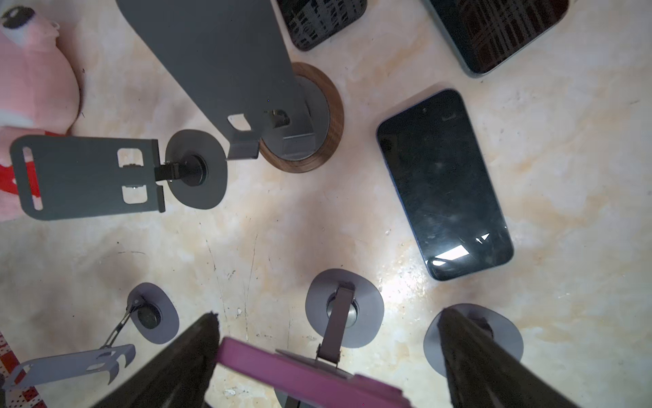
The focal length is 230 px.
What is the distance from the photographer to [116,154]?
7.26 inches

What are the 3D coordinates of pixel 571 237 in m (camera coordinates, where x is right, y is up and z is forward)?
(0.197, -0.030, 0.186)

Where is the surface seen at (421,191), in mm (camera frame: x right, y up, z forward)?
(80, 6, 200)

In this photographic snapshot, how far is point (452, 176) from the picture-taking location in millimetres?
192

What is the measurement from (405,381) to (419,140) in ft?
0.765

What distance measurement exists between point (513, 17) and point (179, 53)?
220mm

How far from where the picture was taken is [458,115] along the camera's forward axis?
182 millimetres

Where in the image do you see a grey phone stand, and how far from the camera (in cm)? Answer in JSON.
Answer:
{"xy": [367, 300], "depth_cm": 23.5}

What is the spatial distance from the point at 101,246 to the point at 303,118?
35.8 cm

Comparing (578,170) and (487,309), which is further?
(487,309)

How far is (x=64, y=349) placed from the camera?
0.376m

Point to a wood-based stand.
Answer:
(318,116)

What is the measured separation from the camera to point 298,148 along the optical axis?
0.531ft

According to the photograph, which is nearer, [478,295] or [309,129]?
[309,129]

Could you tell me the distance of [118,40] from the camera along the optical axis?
252mm

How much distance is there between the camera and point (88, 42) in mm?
261

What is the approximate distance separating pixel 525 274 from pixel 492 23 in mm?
192

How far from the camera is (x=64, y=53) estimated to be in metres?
0.271

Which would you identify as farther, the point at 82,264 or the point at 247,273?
the point at 82,264
